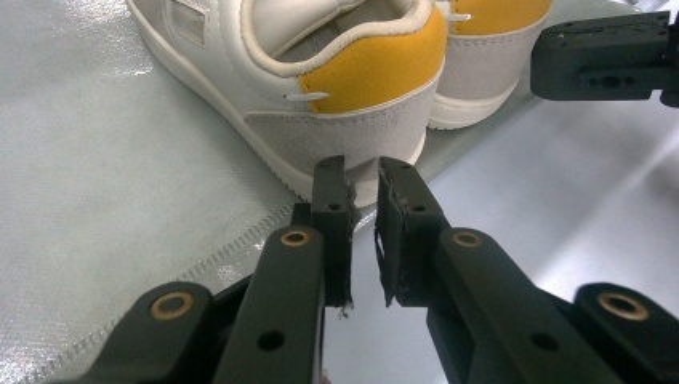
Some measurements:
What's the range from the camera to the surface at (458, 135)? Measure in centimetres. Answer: 17 cm.
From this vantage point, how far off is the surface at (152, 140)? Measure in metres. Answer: 0.14 m.
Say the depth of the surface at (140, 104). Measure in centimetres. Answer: 14 cm.
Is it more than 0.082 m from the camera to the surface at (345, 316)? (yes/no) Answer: Yes.
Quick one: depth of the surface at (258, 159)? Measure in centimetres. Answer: 14 cm.
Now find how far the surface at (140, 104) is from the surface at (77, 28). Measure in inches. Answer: 2 in.
